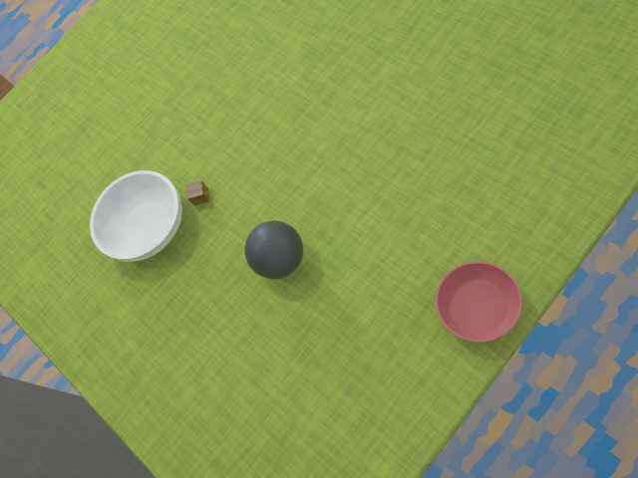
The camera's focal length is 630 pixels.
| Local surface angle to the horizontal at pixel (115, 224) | 37 deg |
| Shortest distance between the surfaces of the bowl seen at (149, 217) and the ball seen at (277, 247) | 100 mm |
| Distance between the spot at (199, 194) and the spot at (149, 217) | 79 mm |
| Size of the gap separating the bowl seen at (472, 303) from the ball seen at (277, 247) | 154 mm |
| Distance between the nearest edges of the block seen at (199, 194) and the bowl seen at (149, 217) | 9 mm |
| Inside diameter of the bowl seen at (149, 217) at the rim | 111 mm |
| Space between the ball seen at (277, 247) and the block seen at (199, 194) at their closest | 101 mm |
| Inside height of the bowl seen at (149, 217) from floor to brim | 34 mm |
